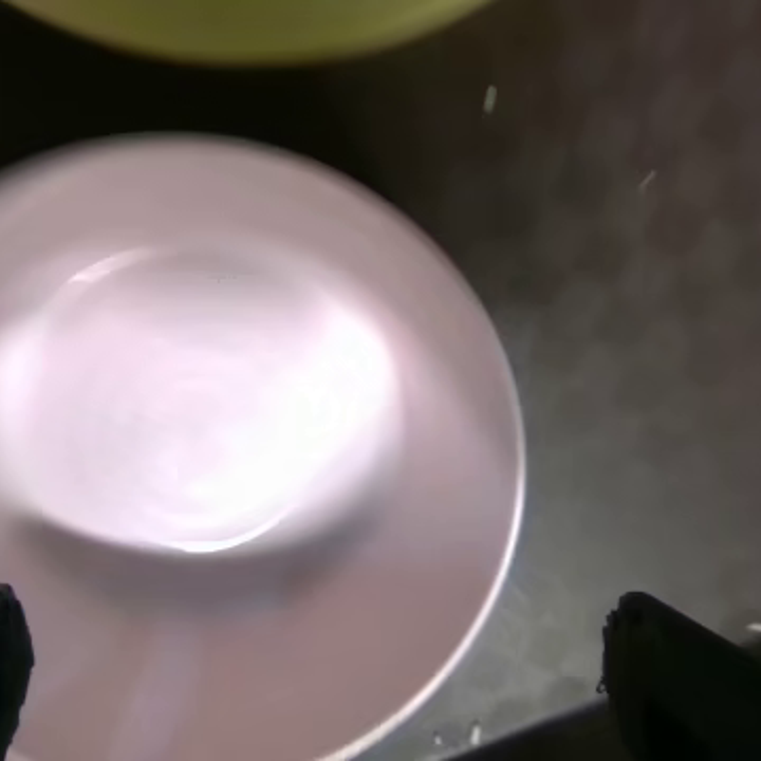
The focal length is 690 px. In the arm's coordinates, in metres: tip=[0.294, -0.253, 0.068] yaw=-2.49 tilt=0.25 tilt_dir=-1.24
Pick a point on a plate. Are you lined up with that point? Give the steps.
Plate: pixel (170, 425)
Spot straight below the gripper: (290, 462)
Offset right in the image ≈ -0.028 m
Offset up in the image ≈ 0.010 m
Image right, in the arm's axes = (cos(yaw), sin(yaw)) = (cos(-2.49), sin(-2.49)) = (-0.795, -0.606)
Image up, in the arm's axes = (-sin(yaw), cos(yaw)) = (0.606, -0.795)
Move = offset right × image right + offset up × image up = -0.028 × (-0.795, -0.606) + 0.010 × (0.606, -0.795) = (0.028, 0.009) m
Target = tip + move = (0.294, -0.253) + (0.028, 0.009) = (0.322, -0.244) m
Distance to move = √(0.028² + 0.009²) = 0.029 m
Lined up (within 0.02 m)? 0.029 ≥ 0.02, so no
